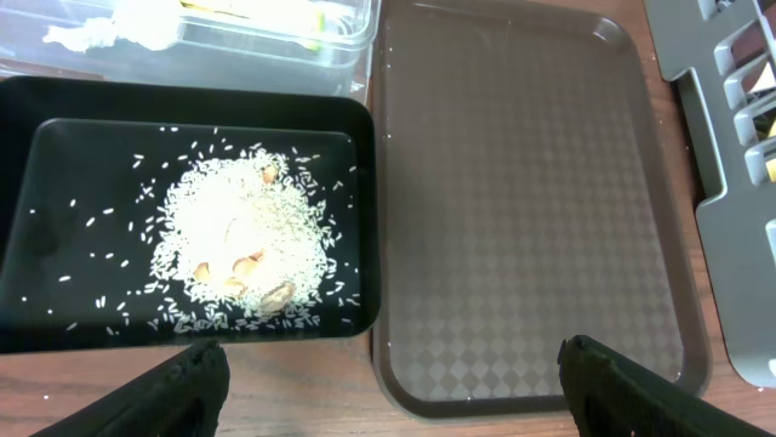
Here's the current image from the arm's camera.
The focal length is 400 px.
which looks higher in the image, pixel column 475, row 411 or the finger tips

The finger tips.

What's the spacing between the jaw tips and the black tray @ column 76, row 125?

34.3 cm.

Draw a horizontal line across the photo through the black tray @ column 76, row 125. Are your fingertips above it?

No.

